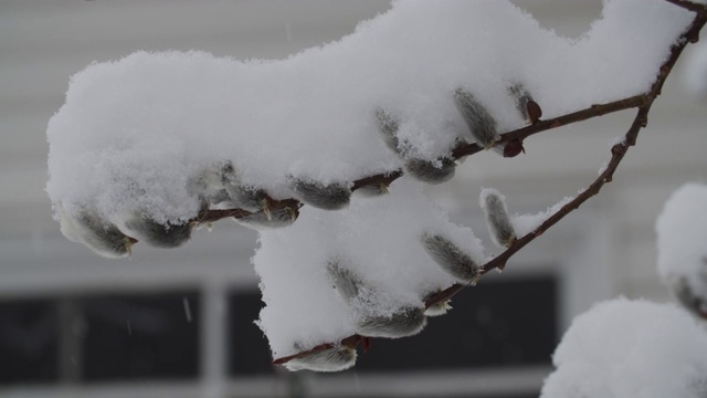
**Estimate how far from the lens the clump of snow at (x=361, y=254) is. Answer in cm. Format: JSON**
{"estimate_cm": 68.7}

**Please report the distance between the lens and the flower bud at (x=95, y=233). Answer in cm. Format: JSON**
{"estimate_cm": 63.0}

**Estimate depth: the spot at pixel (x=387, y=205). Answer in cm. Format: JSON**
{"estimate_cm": 70.4}

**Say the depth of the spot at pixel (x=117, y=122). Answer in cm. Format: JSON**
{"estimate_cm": 66.9}

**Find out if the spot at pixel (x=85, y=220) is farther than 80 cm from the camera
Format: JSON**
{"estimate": false}

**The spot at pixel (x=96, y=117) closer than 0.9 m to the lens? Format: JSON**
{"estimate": true}

